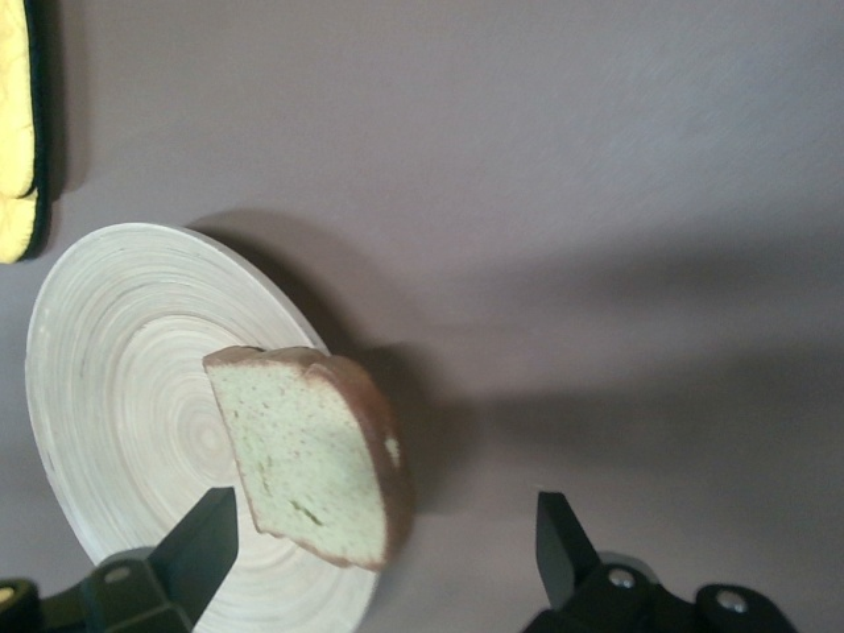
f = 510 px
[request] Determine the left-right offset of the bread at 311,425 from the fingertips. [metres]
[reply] left 0.044 metres
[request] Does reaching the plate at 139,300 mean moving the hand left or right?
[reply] left
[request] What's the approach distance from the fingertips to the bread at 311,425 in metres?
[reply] 0.087 metres
